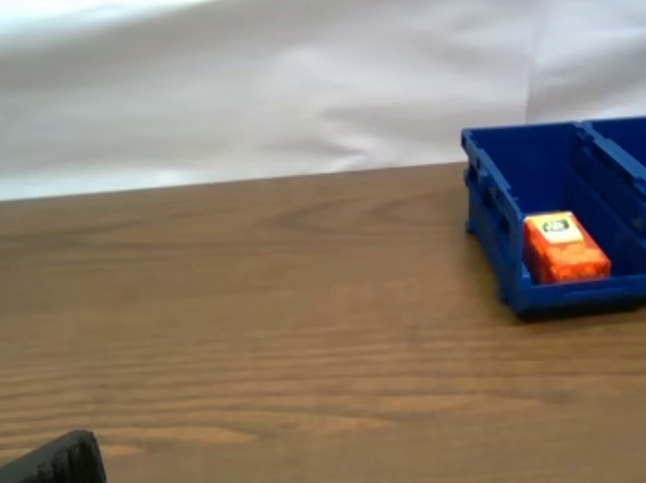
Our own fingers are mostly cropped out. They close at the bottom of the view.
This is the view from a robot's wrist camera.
what's the forward distance to the blue three-compartment tray at (614, 164) from the fingertips along the tool axis
Measure in metres. -> About 0.337 meters
Looking at the gripper, is the blue three-compartment tray at (614, 164) off to its left or its right? -> Right
Do I correct left or right to get aligned with the orange candy at (564, 256)? -> Right
Along the gripper's pointing direction, how far is the fingertip plane from the orange candy at (564, 256) (metres)? -> About 0.279 meters
